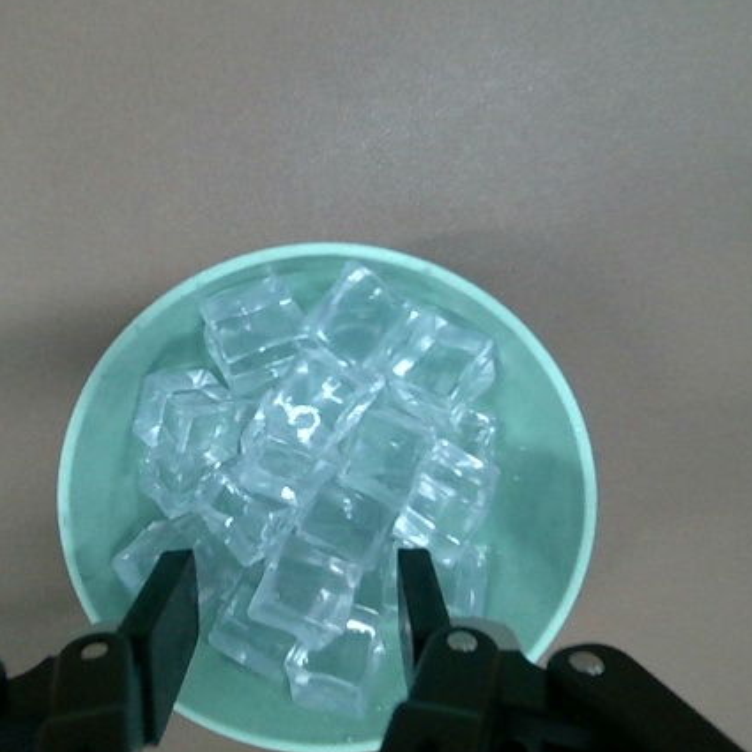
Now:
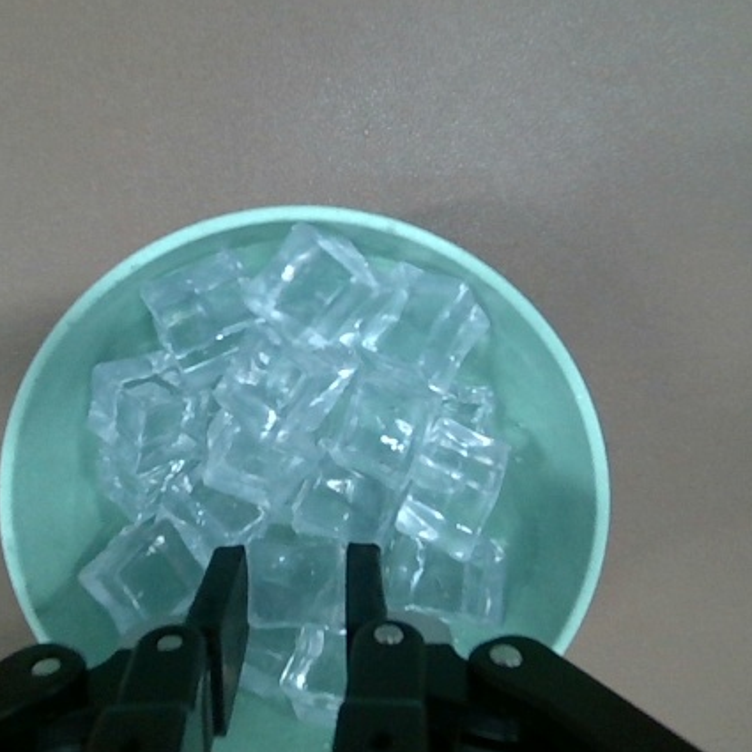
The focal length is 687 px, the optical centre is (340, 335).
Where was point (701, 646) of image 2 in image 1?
[675, 639]
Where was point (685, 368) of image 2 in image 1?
[665, 386]
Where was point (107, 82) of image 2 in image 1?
[144, 116]
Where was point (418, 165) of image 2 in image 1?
[425, 197]
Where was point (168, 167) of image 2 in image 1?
[198, 194]
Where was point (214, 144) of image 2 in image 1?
[240, 174]
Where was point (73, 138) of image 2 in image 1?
[112, 167]
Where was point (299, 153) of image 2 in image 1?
[317, 184]
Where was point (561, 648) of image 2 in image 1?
[546, 641]
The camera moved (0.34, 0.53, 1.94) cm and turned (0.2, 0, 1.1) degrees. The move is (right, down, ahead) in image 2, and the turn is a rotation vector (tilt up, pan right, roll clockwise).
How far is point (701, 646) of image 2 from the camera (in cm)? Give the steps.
Same point in image 1: (675, 639)
Lens distortion: small
Corrected for the turn = (675, 639) rotated by (-0.2, 0, -1.1) degrees = (681, 635)
Disparity in x = 681 - 701 = -20 px
Pixels from centre = 681 - 340 = 341 px
Depth = (focal length * move right - pixels from centre * move ahead) / disparity = (687 * 0.34 - 341 * 1.94) / (-20) = (233.58 - 661.54) / (-20) = -427.96 / (-20) = 21.4 cm
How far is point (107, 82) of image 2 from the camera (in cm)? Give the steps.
Same point in image 1: (144, 116)
Lens distortion: small
Corrected for the turn = (144, 116) rotated by (-0.2, 0, -1.1) degrees = (140, 122)
Disparity in y = 122 - 82 = 40 px
Pixels from centre = 122 - 335 = -213 px
Depth = (focal length * move down - pixels from centre * move ahead) / disparity = (687 * 0.53 - (-213) * 1.94) / 40 = (364.11 - (-413.22)) / 40 = 777.33 / 40 = 19.4 cm
